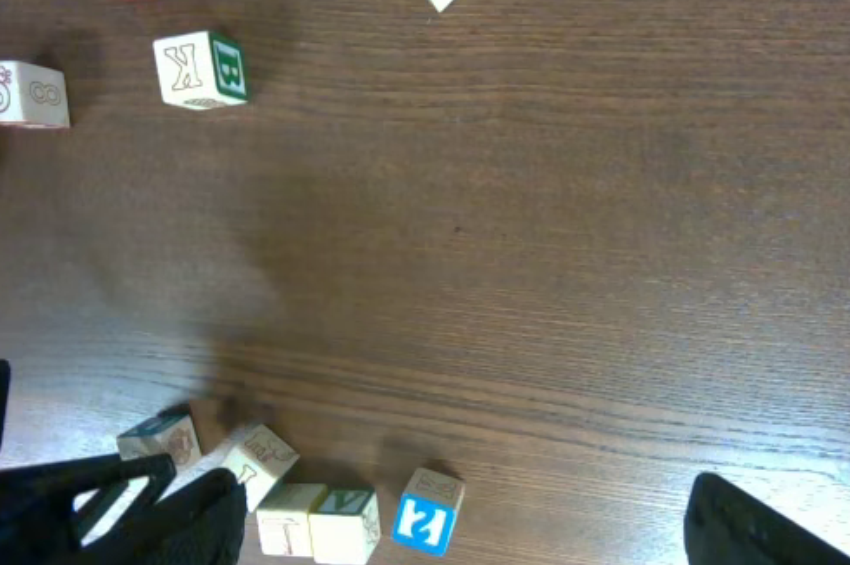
If you tore the picture into two strips with a vertical tear separating the block near [198, 59] from the pale cube near [18, 87], which strip would the pale cube near [18, 87] be on, the right or left strip?
left
If the image is cropped to the columns between its right edge and the pale cube near [18, 87]'s center, is the block near [198, 59]'s center inside the crop?
yes
